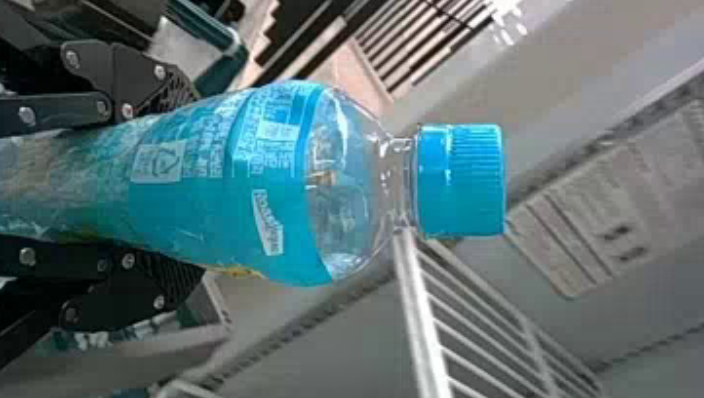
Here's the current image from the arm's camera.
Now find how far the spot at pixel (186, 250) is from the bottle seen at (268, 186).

~3.7 cm

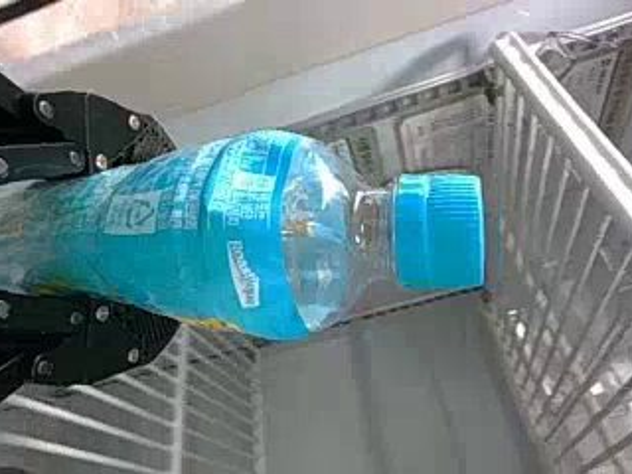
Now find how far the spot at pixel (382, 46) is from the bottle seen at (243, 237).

~18.7 cm

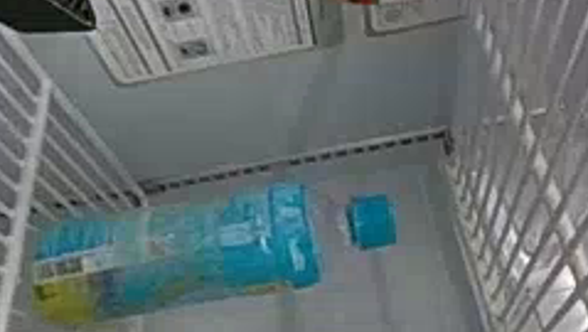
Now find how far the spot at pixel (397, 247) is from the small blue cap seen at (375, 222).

~18.0 cm

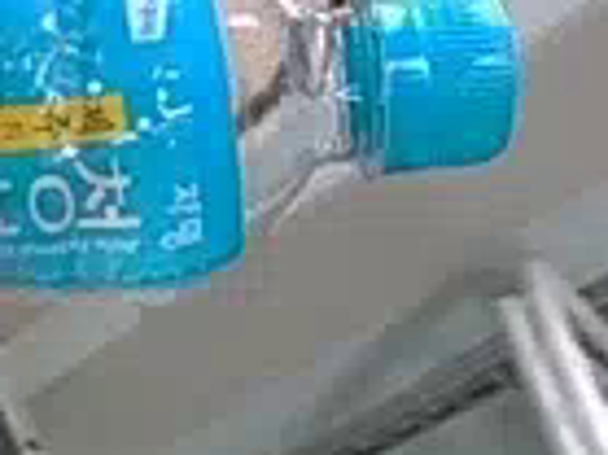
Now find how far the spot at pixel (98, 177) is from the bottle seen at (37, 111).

~1.0 cm

